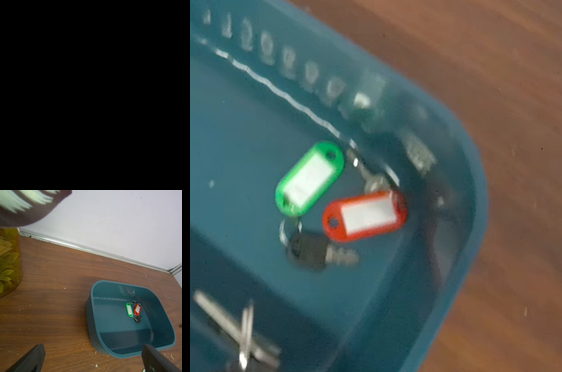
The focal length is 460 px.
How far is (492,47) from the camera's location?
354 millimetres

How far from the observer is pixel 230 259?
0.260 meters

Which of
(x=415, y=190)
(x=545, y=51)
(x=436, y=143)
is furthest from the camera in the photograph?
(x=545, y=51)

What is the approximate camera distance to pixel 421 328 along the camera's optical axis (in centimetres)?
23.0

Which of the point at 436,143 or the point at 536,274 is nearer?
the point at 436,143

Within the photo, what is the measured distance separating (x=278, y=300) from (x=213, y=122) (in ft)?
0.353

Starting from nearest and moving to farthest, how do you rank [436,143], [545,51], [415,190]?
1. [436,143]
2. [415,190]
3. [545,51]

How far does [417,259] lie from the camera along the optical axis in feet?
0.942

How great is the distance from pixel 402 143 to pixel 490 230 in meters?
0.075

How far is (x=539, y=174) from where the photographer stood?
33.7cm

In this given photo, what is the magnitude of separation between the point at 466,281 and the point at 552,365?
5.7 cm

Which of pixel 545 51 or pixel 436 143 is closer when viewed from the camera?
pixel 436 143

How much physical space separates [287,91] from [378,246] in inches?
4.10

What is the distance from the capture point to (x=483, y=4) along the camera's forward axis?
1.190 feet

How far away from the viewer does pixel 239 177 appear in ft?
0.893

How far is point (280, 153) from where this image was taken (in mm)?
283

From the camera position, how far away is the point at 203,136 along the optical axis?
27.1 centimetres

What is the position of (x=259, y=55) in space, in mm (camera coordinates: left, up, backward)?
(70, 76, -277)

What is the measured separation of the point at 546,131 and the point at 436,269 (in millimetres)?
136

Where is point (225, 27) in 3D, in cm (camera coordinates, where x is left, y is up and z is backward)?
(9.0, 9.2, -26.6)

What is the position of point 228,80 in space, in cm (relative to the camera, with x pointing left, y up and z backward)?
(9.3, 6.4, -28.3)

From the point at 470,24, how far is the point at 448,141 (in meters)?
0.128
